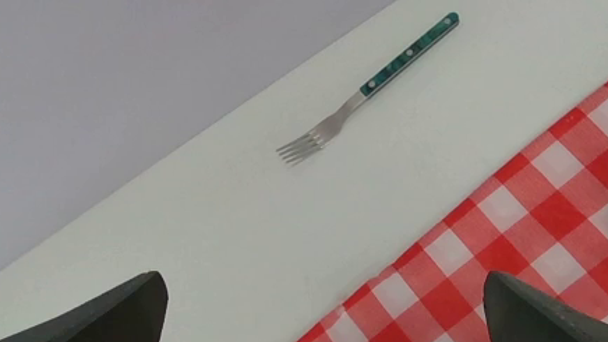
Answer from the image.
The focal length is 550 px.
From the camera's view, the hand is located, with respect to the fork located at (301, 148), on the right.
The vertical direction in the picture that takes the fork located at (301, 148) to the teal handle located at (388, 73) is up.
Side of the teal handle located at (388, 73) the gripper is on (as seen in the image): left
